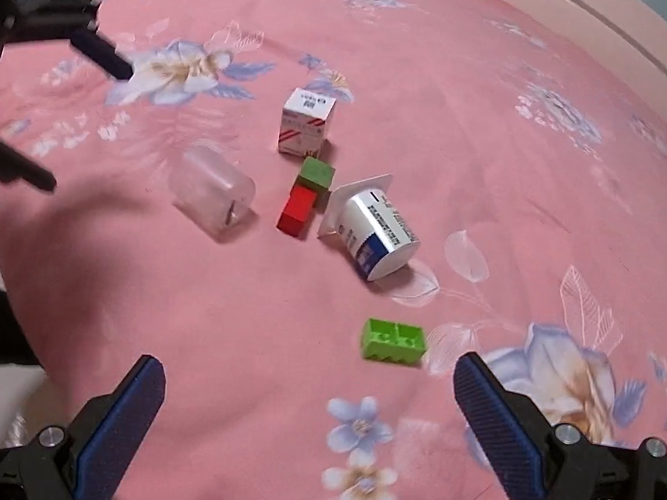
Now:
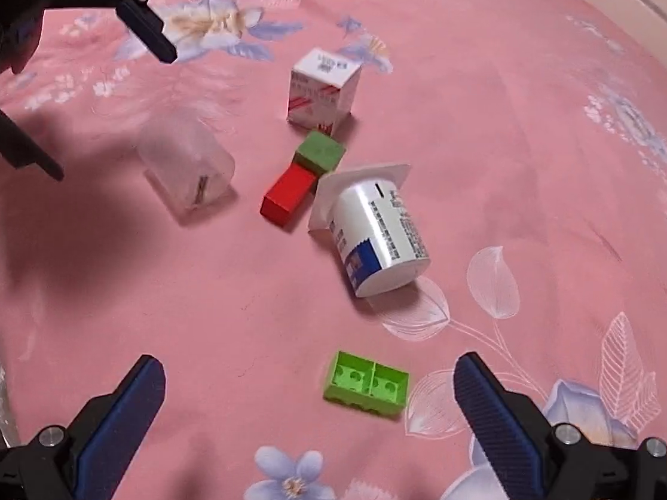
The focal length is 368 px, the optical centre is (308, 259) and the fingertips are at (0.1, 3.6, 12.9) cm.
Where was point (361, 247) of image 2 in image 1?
[370, 240]
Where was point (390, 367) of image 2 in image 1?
[408, 324]
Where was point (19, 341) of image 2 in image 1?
[91, 358]
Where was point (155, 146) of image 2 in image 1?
[188, 179]
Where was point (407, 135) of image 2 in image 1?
[380, 151]
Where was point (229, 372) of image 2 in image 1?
[289, 349]
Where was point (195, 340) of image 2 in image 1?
[255, 330]
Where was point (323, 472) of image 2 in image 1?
[379, 412]
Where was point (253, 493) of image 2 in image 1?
[333, 438]
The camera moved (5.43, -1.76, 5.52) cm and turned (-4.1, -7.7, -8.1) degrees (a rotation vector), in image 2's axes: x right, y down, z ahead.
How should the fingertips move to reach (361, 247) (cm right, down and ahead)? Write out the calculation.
In image 1: (370, 240)
Lens distortion: small
Without the rotation = (370, 240) rotated by (4.1, 7.7, 8.1) degrees = (427, 225)
Shift in x = 427 - 361 = 66 px
Pixels from centre = 427 - 308 = 119 px
Depth = (focal length · move right - pixels from centre · move ahead) / shift = (368 · 5.43 - 119 · 5.52) / 66 = (1998.24 - 656.88) / 66 = 1341.36 / 66 = 20.3 cm
Right of the camera = (x - centre x) · depth / focal length = (361 - 308) · 20.3 / 368 = 2.9 cm
Down from the camera = (y - centre y) · depth / focal length = (247 - 259) · 20.3 / 368 = -0.7 cm
Offset = (right, down, depth) - fingertips = (2.9, -0.7, 20.3) - (0.1, 3.6, 12.9) = (2.8, -4.3, 7.4) cm
Between the fingers? no
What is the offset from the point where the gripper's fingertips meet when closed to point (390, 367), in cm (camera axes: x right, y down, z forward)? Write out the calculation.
In image 1: (408, 324)
Lens distortion: small
Without the rotation = (408, 324) rotated by (4.1, 7.7, 8.1) degrees = (453, 317)
Shift in x = 453 - 390 = 63 px
Pixels from centre = 453 - 308 = 145 px
Depth = (focal length · move right - pixels from centre · move ahead) / shift = (368 · 5.43 - 145 · 5.52) / 63 = (1998.24 - 800.4) / 63 = 1197.84 / 63 = 19.0 cm
Right of the camera ≈ 4.5 cm
Down from the camera ≈ 5.9 cm
Offset = (right, down, depth) - fingertips = (4.5, 5.9, 19.0) - (0.1, 3.6, 12.9) = (4.4, 2.3, 6.1) cm
Between the fingers? no
